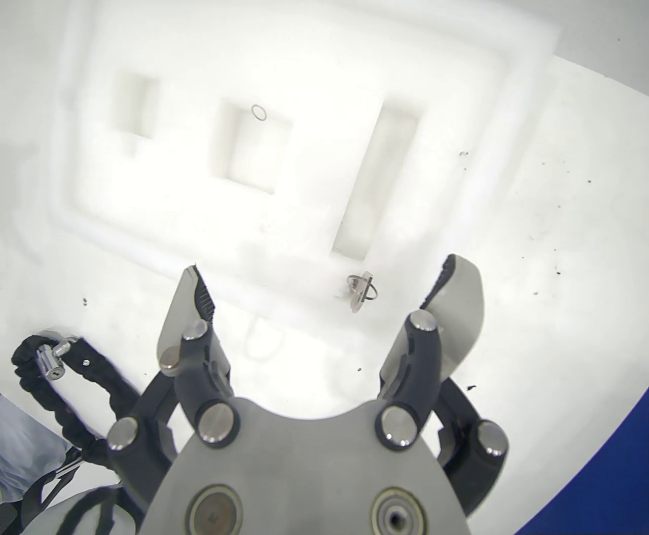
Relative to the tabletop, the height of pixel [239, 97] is 31 millimetres.
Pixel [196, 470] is 154 millimetres above the tabletop.
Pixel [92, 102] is 33 millimetres above the tabletop.
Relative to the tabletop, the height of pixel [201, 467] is 153 millimetres.
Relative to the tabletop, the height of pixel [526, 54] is 38 millimetres.
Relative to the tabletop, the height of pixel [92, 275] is 0 millimetres.
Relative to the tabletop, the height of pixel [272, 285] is 35 millimetres.
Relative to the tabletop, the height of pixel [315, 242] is 32 millimetres.
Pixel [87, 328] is 0 millimetres above the tabletop.
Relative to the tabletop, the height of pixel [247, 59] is 33 millimetres.
